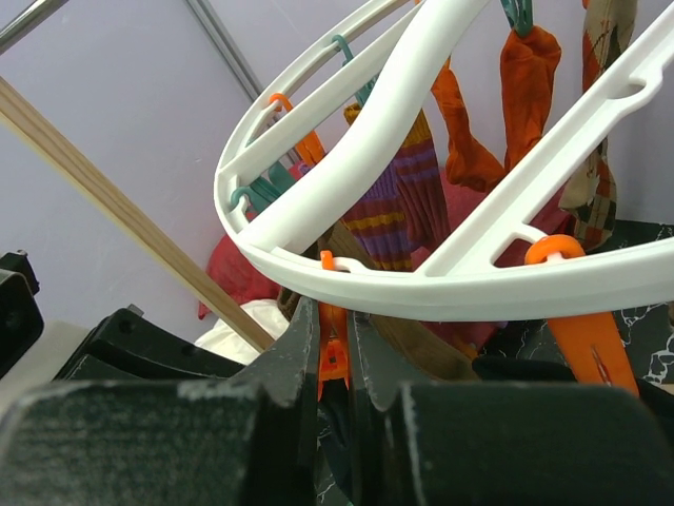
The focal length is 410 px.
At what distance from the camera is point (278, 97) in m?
0.28

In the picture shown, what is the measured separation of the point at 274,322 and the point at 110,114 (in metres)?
0.47

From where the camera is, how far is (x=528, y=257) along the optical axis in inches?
3.92

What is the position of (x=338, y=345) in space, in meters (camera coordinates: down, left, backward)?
(0.030, 0.001, -0.143)

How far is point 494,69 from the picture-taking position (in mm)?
542

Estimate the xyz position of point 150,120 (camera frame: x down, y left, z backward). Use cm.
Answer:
(-25.9, 36.1, -77.4)

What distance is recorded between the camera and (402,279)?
0.364 ft

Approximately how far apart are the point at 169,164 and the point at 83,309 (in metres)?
0.32

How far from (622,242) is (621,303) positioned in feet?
1.97

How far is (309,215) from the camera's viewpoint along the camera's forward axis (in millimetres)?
158

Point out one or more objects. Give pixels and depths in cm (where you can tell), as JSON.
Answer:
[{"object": "purple striped sock", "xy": [405, 201], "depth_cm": 34.9}, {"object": "orange sock", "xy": [463, 142]}, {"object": "hanger", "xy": [442, 283]}]

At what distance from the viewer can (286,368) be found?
3.42 inches

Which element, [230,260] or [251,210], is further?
[230,260]

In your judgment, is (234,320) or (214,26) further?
(214,26)

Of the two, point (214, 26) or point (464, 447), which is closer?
point (464, 447)

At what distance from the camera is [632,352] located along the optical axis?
1.590 feet

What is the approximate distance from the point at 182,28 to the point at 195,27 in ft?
0.09

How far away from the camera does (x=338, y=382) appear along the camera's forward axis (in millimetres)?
188
